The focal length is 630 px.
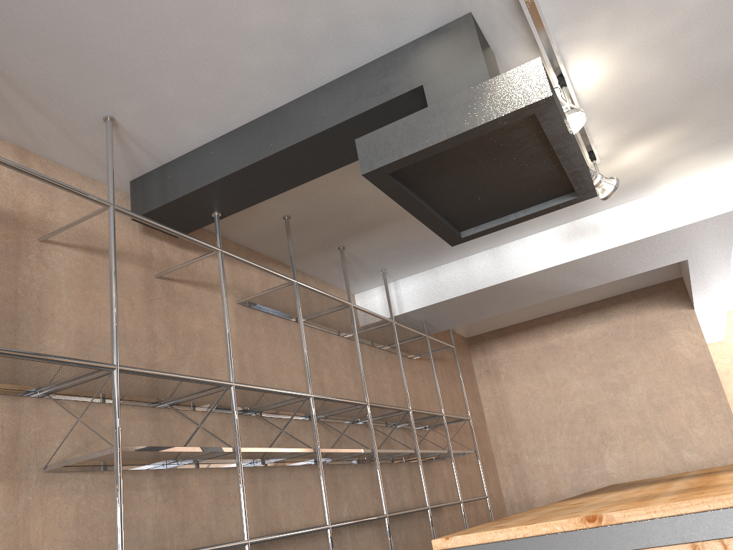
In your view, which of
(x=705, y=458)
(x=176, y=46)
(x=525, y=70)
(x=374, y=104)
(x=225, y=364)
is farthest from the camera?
(x=705, y=458)

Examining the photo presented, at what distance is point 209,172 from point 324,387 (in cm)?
173

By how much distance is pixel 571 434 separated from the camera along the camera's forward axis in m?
6.02

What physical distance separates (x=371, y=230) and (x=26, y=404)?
202cm

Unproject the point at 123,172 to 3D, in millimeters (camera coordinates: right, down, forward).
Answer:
(-1013, -420, 2645)

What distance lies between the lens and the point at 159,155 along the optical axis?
257 cm

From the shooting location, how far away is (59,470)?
2.10 meters

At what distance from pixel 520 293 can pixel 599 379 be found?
217 cm

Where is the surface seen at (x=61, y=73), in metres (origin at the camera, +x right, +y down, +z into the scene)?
(-0.99, -0.65, 2.06)

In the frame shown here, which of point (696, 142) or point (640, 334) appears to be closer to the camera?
point (696, 142)

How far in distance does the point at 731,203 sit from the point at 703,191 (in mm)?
161

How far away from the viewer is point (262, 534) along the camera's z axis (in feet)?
9.52

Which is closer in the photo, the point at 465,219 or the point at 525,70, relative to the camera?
the point at 525,70

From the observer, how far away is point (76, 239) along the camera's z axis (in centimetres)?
248

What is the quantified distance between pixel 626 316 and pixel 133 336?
192 inches

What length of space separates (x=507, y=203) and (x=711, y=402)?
4.36m

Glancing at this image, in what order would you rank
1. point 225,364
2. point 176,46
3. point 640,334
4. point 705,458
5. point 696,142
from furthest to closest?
point 640,334 > point 705,458 > point 696,142 > point 225,364 > point 176,46

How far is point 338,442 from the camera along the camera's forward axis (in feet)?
12.3

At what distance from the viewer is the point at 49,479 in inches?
81.3

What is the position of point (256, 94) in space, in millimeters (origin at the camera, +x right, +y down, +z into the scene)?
(-401, -654, 2315)

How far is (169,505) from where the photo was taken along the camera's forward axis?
2475mm

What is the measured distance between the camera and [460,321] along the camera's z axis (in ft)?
15.8

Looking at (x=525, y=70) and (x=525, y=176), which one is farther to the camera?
(x=525, y=176)
